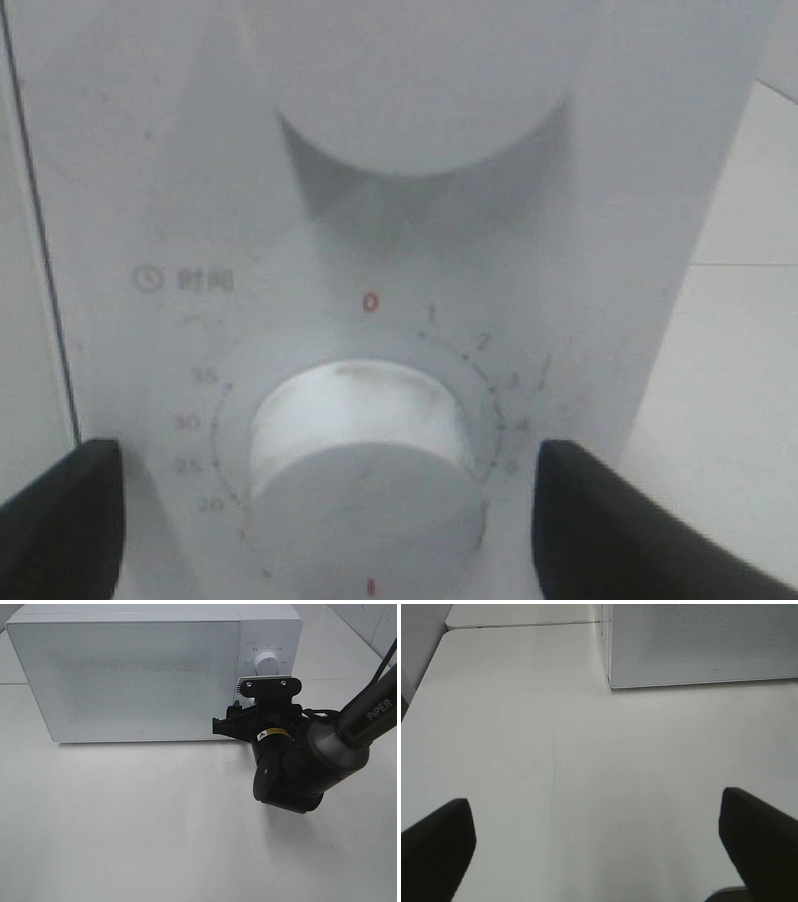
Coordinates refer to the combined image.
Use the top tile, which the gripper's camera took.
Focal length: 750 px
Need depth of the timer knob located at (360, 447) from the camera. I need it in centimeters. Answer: roughly 10.5 cm
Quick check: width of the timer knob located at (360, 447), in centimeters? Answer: roughly 3.4 cm
